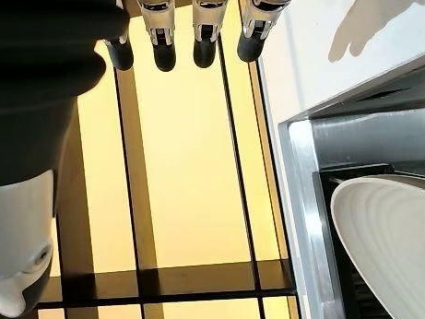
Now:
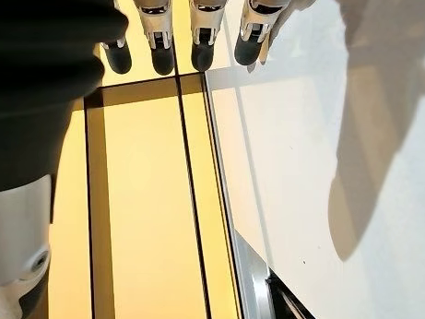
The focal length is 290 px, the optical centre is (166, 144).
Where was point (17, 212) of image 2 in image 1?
on the gripper
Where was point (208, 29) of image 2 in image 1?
on the gripper
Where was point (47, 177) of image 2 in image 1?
on the gripper
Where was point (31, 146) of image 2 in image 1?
on the gripper
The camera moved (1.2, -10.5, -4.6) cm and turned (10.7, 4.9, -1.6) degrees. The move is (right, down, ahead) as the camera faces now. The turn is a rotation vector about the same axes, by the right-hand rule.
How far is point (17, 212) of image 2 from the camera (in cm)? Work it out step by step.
In image 1: it moves with the camera, so can't triangulate
Depth ≈ 6.6 cm
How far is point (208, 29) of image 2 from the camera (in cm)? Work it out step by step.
In image 1: it moves with the camera, so can't triangulate
Depth ≈ 14.5 cm
